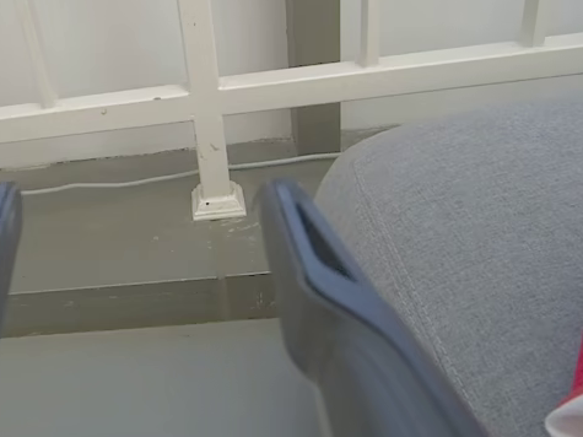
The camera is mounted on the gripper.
The direct distance between the surface at (260,59) and the surface at (152,49) works out to 18 centimetres.
The Euclidean distance from the surface at (23,170) to the surface at (221,241) measures 40 centimetres.
From the viewpoint of this photo, the surface at (266,163) is 93 centimetres away.
distance from the surface at (102,282) to the surface at (200,25) is roughly 33 centimetres
